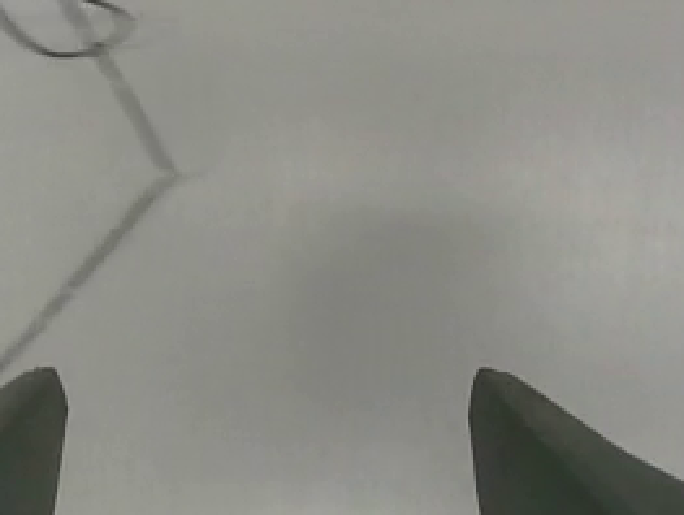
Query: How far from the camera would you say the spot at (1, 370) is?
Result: 31.9 cm
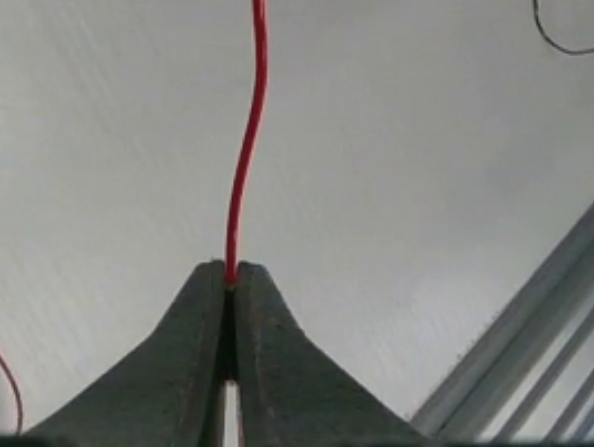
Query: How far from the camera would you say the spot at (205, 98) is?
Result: 32.5 cm
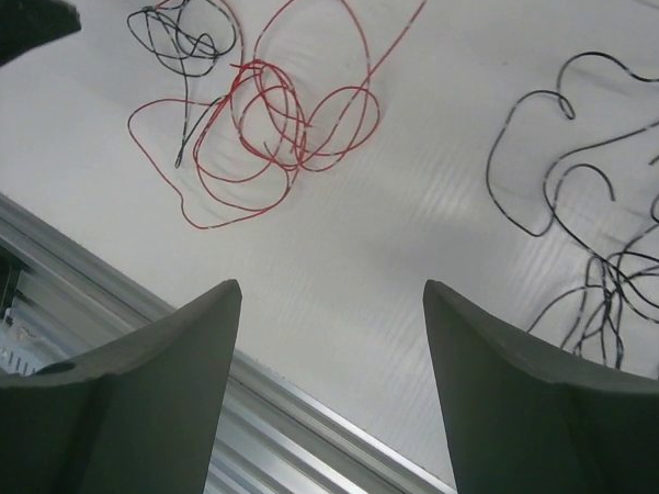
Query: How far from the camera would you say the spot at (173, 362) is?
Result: 9.2 cm
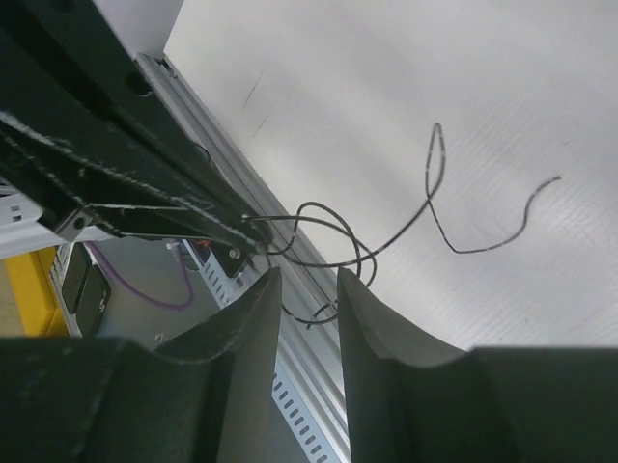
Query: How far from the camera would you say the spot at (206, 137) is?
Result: 49.6 cm
